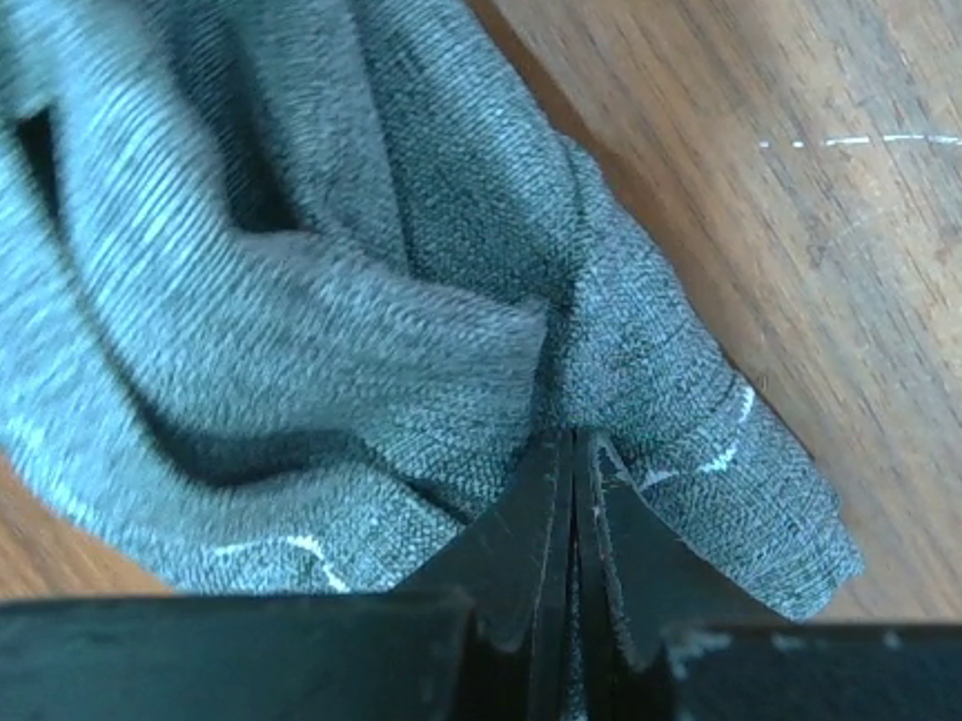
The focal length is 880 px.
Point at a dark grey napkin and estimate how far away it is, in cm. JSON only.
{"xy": [266, 297], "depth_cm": 10.2}
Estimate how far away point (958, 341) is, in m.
0.148
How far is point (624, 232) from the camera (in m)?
0.139
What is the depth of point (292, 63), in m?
0.125
